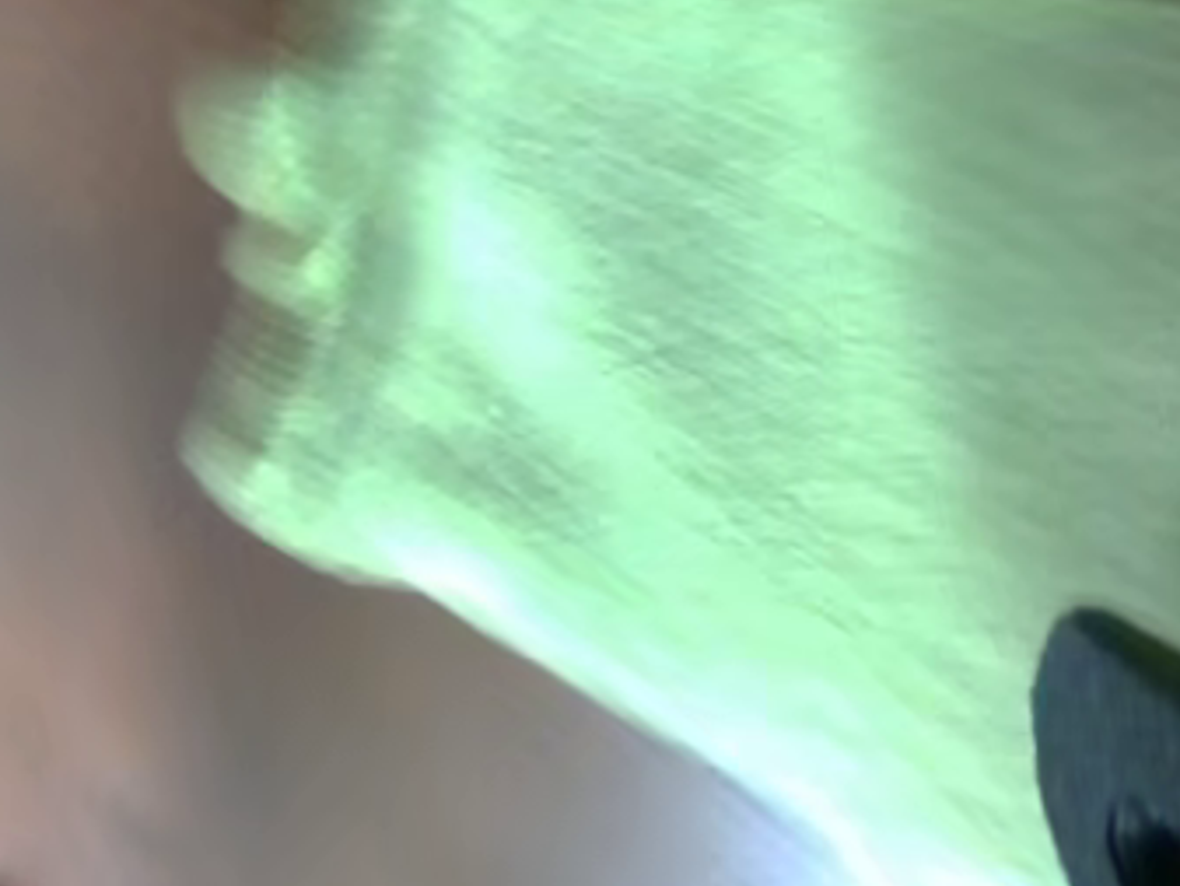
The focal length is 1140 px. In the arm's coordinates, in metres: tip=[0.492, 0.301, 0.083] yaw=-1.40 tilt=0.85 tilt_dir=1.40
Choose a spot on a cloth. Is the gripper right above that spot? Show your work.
Cloth: at (880, 295)
Going straight down, the gripper lands at: (942, 466)
Offset right in the image ≈ -0.011 m
Offset up in the image ≈ 0.021 m
Image right, in the arm's axes = (cos(yaw), sin(yaw)) = (cos(-1.40), sin(-1.40)) = (0.170, -0.985)
Image up, in the arm's axes = (-sin(yaw), cos(yaw)) = (0.985, 0.170)
Move = offset right * image right + offset up * image up = -0.011 * (0.170, -0.985) + 0.021 * (0.985, 0.170) = (0.019, 0.014) m
Target = tip + move = (0.492, 0.301) + (0.019, 0.014) = (0.511, 0.315) m
Distance to move = sqrt(0.019^2 + 0.014^2) = 0.024 m
Lined up (within 0.02 m)? 0.024 >= 0.02, so no
